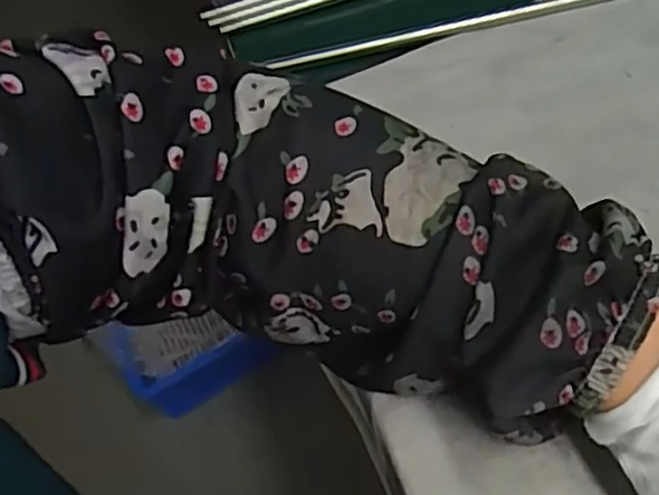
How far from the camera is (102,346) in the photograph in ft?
3.54

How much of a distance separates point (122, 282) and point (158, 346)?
2.817 ft

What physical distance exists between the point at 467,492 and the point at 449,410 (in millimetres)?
29

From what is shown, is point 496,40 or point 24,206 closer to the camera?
point 24,206

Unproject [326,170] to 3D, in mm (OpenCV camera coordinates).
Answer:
(0, -25, 233)

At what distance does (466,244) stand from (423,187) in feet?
0.08

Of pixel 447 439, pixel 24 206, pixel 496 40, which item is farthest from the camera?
pixel 496 40

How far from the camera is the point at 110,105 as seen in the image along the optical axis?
0.746 ft

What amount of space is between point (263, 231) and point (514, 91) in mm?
171

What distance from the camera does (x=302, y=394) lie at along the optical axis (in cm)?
110.2

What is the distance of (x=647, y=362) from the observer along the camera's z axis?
21.0 centimetres

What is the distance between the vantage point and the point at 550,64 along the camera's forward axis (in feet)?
1.16

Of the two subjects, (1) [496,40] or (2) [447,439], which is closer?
(2) [447,439]

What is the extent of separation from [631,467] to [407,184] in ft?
0.37

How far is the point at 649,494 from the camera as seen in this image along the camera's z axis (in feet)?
0.73

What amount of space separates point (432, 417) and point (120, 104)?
0.511 feet

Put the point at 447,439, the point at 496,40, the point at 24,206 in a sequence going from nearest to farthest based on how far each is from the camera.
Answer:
the point at 24,206 → the point at 447,439 → the point at 496,40

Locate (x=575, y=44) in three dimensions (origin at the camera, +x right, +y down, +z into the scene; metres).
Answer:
(0.129, -0.106, 0.356)

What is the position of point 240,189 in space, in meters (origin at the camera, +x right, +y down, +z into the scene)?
(-0.027, -0.019, 0.234)

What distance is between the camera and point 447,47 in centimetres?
37.1

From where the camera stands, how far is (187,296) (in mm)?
259

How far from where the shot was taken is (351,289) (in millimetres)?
240
